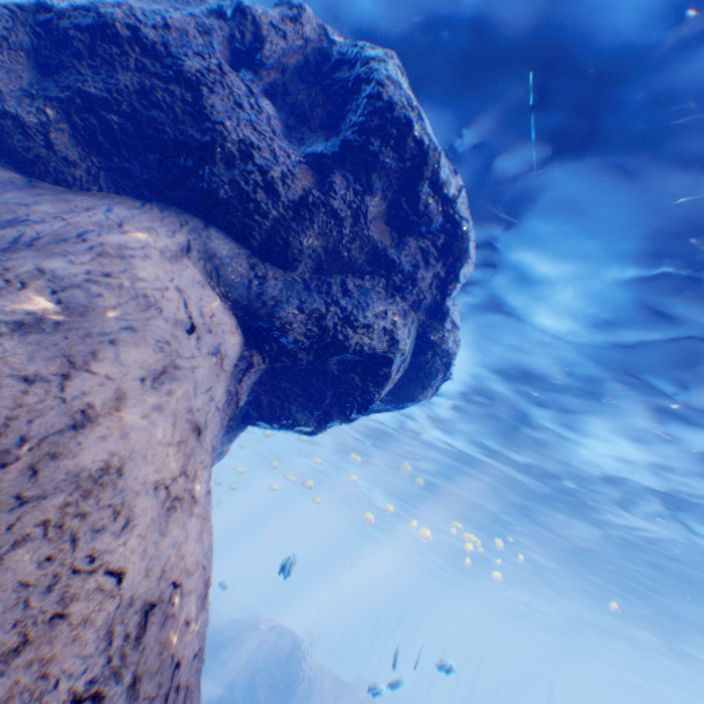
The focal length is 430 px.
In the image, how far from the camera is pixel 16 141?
4.36m

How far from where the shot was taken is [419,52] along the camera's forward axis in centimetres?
613

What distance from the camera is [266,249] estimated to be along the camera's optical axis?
16.3 ft

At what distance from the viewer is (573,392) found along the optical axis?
10699 mm

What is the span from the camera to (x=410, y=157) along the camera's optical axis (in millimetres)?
5003

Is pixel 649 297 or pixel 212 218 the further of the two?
pixel 649 297

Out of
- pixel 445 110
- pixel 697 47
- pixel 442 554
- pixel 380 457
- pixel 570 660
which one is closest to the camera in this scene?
pixel 697 47

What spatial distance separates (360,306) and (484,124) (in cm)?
366

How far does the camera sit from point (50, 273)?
10.3 ft

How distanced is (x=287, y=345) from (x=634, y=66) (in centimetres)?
527

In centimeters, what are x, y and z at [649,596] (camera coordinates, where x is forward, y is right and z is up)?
(2022, 1377, -1134)

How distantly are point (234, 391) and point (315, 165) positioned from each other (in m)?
2.81

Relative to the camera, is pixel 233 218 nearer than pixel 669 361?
Yes

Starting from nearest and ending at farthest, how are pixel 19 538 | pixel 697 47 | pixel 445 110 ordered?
pixel 19 538
pixel 697 47
pixel 445 110

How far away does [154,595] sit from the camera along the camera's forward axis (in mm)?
2794

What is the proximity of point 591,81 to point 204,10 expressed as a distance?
4.73 meters

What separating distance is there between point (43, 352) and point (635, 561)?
71.1ft

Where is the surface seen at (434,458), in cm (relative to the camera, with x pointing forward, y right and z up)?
(1940, 368, -477)

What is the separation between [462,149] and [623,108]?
2.23 m

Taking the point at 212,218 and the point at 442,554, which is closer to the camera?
the point at 212,218

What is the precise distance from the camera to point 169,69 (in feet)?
14.6

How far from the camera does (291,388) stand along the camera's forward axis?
5805 millimetres

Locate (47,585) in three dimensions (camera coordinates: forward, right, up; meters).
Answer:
(2.31, -1.63, -1.25)
